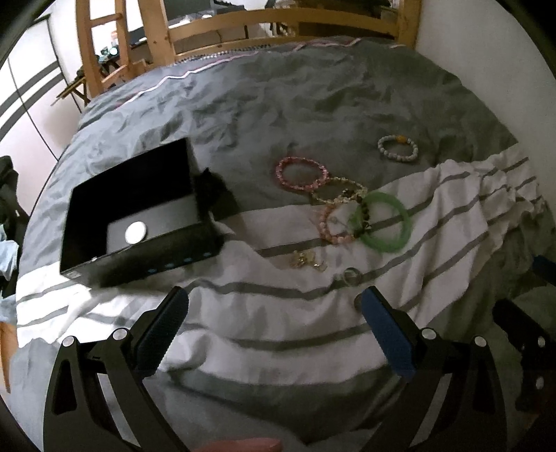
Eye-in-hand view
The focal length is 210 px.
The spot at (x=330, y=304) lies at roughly 194 mm from the camera.
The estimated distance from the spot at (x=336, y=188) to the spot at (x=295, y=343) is 186 mm.
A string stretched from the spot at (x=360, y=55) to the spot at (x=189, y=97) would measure 498 mm.
